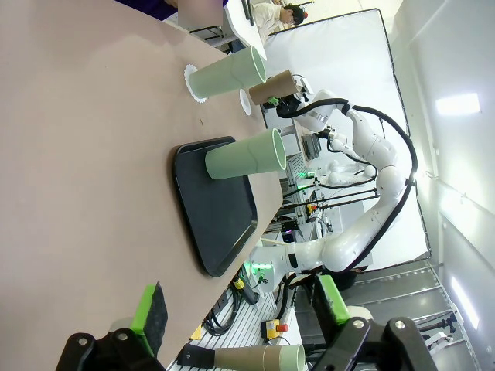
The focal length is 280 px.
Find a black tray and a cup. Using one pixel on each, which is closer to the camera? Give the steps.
Black tray: pixel (219, 208), depth ~ 61.3 cm
Cup: pixel (260, 154), depth ~ 53.6 cm
Comparison: 53.6 < 61.3
Closer: cup
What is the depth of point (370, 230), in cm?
92.1
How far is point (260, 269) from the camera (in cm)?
104.2
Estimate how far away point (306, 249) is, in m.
1.022
